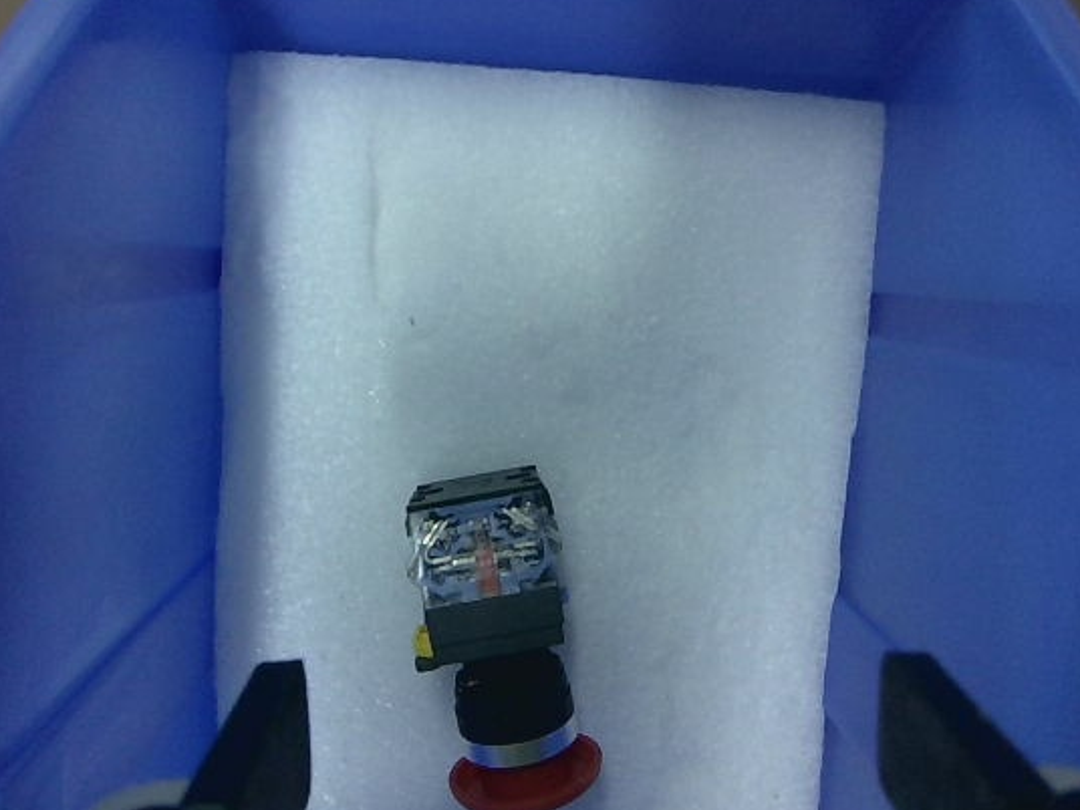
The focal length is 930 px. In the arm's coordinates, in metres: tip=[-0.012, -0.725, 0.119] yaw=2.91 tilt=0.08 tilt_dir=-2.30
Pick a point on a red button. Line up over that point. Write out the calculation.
Red button: pixel (492, 631)
Where the gripper would land: (560, 581)
Error right in the picture: about -0.016 m
Error up in the picture: about -0.012 m
Picture right, in the arm's axes = (cos(yaw), sin(yaw)) = (cos(2.91), sin(2.91)) = (-0.973, 0.230)
Picture up, in the arm's axes = (-sin(yaw), cos(yaw)) = (-0.230, -0.973)
Move = error right * picture right + error up * picture up = -0.016 * (-0.973, 0.230) + (-0.012) * (-0.230, -0.973) = (0.018, 0.008) m
New position = tip + move = (-0.012, -0.725) + (0.018, 0.008) = (0.006, -0.717) m
Length of the move = sqrt(0.018^2 + 0.008^2) = 0.01970 m
Lined up already (within 0.02 m)? 0.01970 < 0.02, so yes
